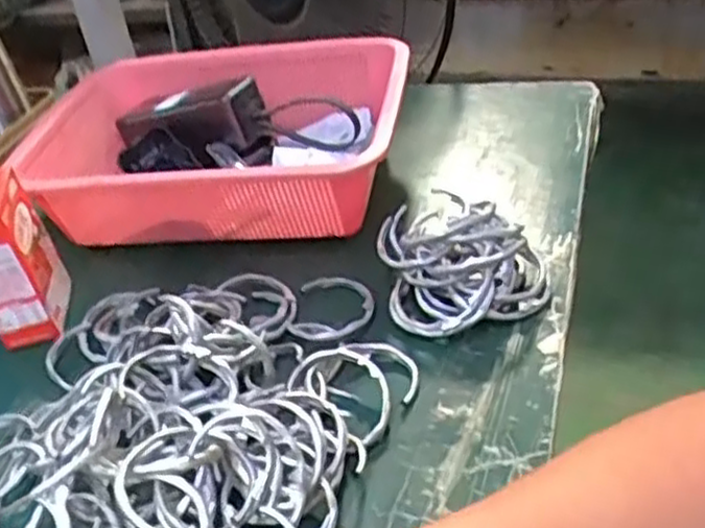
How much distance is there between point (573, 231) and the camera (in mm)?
557

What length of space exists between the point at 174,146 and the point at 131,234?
0.092 metres

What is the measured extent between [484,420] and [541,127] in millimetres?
312

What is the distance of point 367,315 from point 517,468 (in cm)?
13.9

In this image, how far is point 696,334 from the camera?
144.1 centimetres

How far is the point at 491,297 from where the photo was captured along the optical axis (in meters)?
0.479

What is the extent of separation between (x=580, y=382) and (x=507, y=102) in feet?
2.493

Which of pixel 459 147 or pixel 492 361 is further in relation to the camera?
pixel 459 147

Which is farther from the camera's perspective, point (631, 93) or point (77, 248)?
point (631, 93)

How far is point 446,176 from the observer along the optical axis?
2.092 ft

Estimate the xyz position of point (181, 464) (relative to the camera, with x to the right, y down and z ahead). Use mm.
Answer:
(-82, 97, 374)

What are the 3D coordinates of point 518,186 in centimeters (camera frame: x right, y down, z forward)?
(13.2, -6.2, 62.2)

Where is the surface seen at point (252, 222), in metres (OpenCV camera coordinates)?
(-0.073, -0.030, 0.566)

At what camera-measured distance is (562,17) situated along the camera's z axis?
1.976 metres

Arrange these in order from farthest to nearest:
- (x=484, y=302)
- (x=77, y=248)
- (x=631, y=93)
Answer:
(x=631, y=93) > (x=77, y=248) > (x=484, y=302)

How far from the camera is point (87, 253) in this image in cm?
60.9

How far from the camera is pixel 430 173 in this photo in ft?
2.060

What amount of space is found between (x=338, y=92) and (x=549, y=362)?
339mm

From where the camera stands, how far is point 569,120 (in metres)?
0.646

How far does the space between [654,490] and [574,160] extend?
1.188 ft

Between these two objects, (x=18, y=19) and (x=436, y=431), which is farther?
(x=18, y=19)

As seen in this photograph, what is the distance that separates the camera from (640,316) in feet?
4.854

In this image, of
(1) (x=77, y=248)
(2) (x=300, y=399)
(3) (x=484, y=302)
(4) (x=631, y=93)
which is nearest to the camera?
(2) (x=300, y=399)
